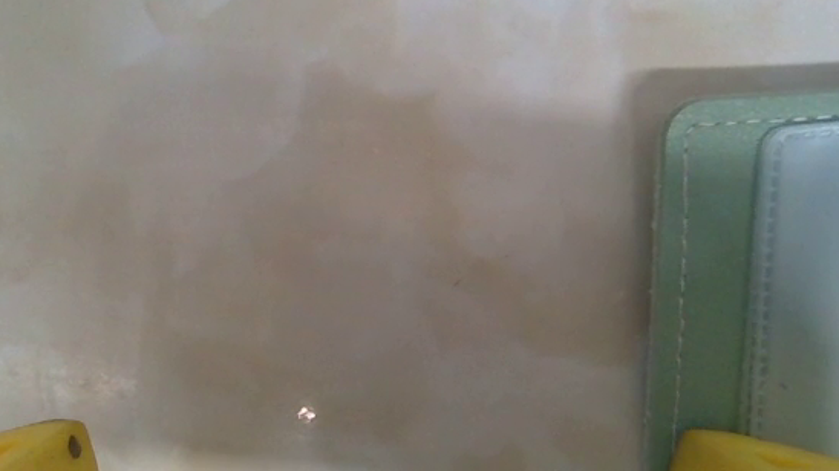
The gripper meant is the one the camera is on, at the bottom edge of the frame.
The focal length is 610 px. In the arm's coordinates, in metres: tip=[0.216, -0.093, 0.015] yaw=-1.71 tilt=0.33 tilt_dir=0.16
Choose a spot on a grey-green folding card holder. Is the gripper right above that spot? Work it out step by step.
Grey-green folding card holder: at (700, 360)
Going straight down, the gripper lands at: (388, 433)
Error right in the image ≈ 0.048 m
Error up in the image ≈ 0.017 m
Image right, in the arm's axes = (cos(yaw), sin(yaw)) = (cos(-1.71), sin(-1.71)) = (-0.139, -0.990)
Image up, in the arm's axes = (-sin(yaw), cos(yaw)) = (0.990, -0.139)
Move = error right × image right + error up × image up = 0.048 × (-0.139, -0.990) + 0.017 × (0.990, -0.139) = (0.010, -0.050) m
Target = tip + move = (0.216, -0.093) + (0.010, -0.050) = (0.226, -0.143) m
Distance to move = √(0.010² + (-0.050)²) = 0.051 m
Lined up (within 0.02 m)? 0.051 ≥ 0.02, so no
